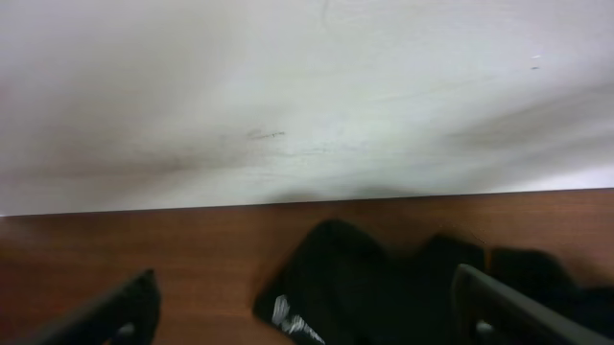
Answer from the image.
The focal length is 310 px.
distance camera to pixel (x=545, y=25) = 194 mm.
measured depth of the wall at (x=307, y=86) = 247 mm.
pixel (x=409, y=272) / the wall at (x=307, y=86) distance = 267 mm.
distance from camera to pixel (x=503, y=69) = 226 mm.
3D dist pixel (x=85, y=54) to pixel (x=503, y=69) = 302 mm.
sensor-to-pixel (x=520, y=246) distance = 378 mm.
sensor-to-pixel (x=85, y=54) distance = 221 mm.
